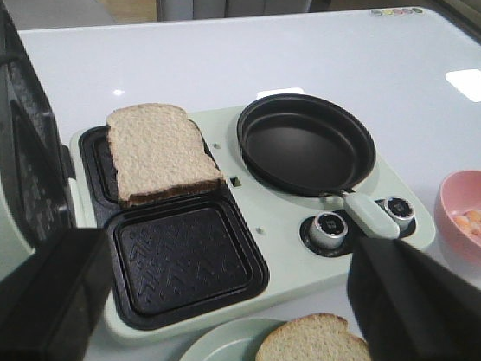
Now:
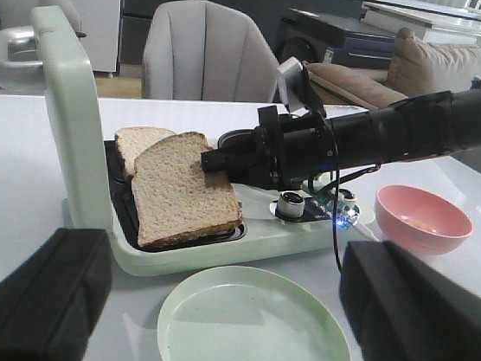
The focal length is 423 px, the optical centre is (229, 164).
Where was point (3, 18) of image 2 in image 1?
out of view
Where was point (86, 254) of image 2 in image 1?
on the gripper
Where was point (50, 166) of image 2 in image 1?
hidden
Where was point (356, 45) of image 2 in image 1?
out of view
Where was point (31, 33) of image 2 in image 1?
out of view
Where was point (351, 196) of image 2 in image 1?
[409, 210]
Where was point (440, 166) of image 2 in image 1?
out of view
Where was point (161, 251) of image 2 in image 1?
[161, 324]
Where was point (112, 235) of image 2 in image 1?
hidden
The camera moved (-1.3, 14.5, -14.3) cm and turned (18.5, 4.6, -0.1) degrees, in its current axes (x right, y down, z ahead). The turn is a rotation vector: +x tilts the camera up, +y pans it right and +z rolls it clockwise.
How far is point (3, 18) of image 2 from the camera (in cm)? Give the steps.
Same point in image 1: out of view, so can't triangulate
Depth by eye ~ 153.0 cm
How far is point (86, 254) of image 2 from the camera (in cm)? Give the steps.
Same point in image 1: it moves with the camera, so can't triangulate
Depth by eye ~ 9.3 cm
